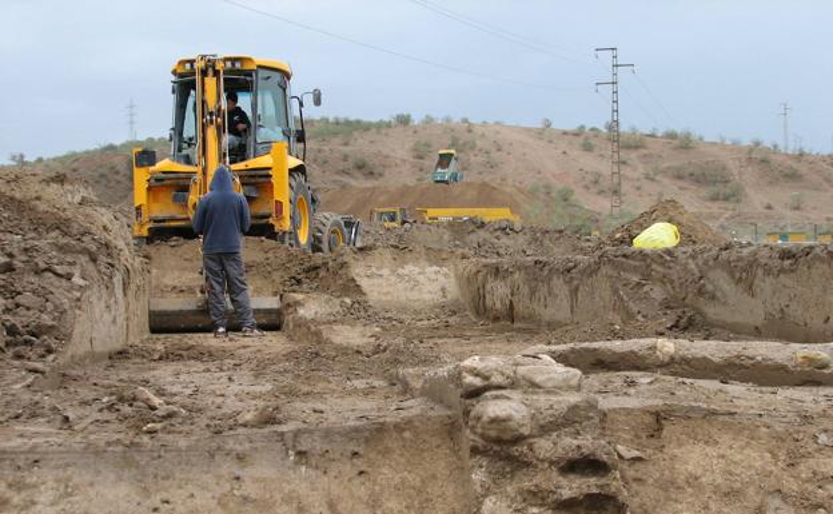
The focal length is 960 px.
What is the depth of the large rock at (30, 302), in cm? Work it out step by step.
Edges: (15, 296), (42, 305)
Real span ~ 16.5 cm
Span in the image = sqrt((42 - 15)**2 + (305 - 296)**2) = 28 px
Depth = focal length * real span / span in the image = 960 * 16.5 / 28 = 565.7 cm
